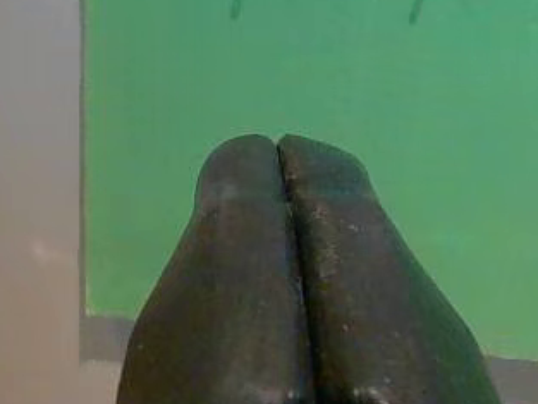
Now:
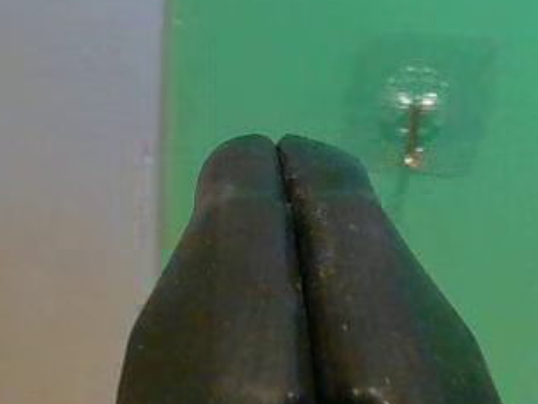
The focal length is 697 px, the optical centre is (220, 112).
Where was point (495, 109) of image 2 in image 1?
out of view
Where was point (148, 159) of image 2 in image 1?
out of view
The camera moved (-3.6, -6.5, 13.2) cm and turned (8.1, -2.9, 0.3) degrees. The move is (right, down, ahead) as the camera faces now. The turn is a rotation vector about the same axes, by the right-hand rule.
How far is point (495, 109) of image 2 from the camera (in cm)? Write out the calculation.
In image 1: out of view, so can't triangulate
Estimated depth ≈ 26.4 cm
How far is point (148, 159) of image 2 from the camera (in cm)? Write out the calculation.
In image 1: out of view, so can't triangulate
Estimated depth ≈ 29.2 cm
